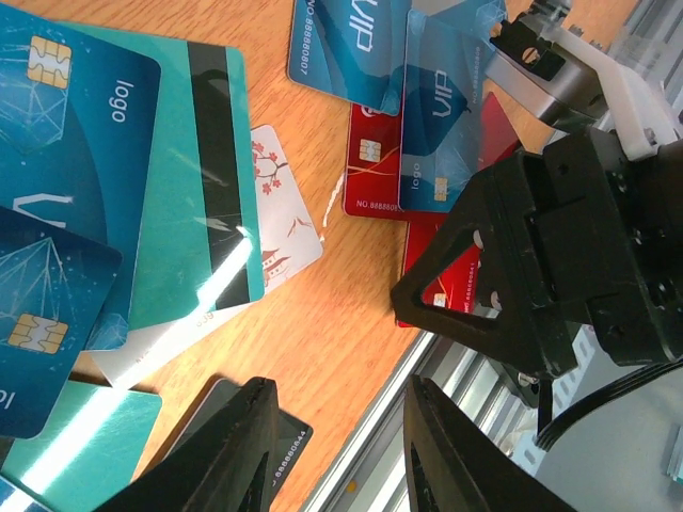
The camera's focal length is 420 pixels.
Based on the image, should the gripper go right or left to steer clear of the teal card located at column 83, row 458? right
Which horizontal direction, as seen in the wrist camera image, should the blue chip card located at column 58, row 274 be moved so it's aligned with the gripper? right
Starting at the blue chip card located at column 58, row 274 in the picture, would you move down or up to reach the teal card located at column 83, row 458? down
